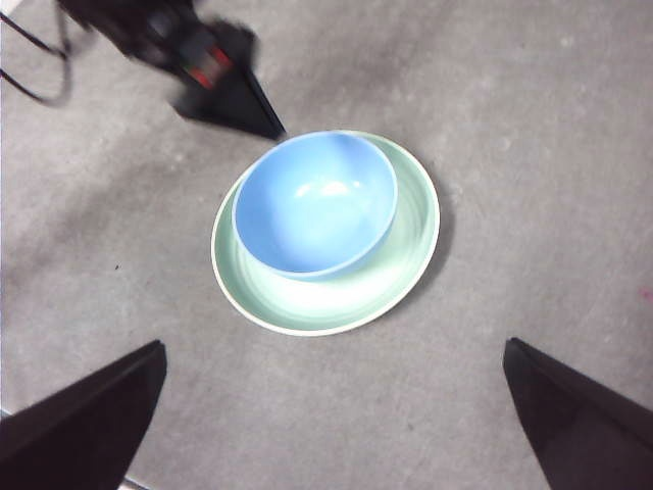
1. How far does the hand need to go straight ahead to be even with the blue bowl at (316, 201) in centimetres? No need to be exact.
31
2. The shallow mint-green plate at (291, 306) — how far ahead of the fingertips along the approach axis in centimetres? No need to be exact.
24
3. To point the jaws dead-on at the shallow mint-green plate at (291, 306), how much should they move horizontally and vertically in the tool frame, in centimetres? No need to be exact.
left 4, down 12
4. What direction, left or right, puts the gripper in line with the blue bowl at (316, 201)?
left
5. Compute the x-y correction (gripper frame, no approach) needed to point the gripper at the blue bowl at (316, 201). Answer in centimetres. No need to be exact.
left 2, down 5
